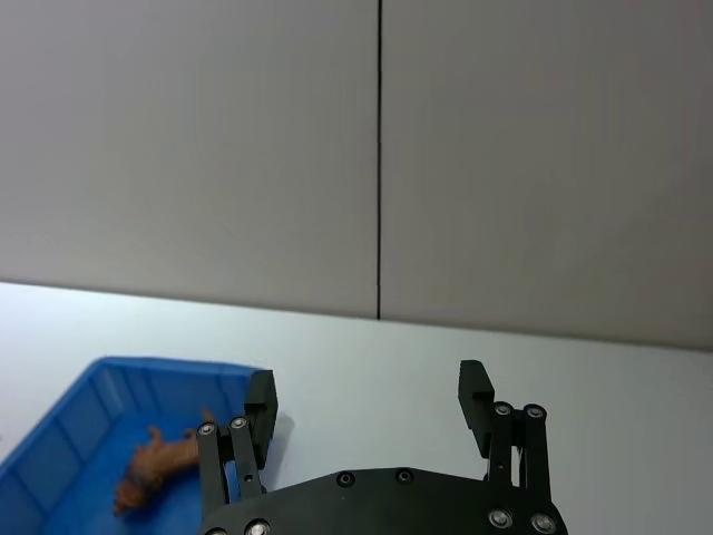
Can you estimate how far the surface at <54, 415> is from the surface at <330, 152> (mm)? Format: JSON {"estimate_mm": 350}
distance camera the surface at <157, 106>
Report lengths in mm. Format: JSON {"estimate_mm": 480}
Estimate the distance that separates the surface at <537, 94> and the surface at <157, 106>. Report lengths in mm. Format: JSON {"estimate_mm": 394}
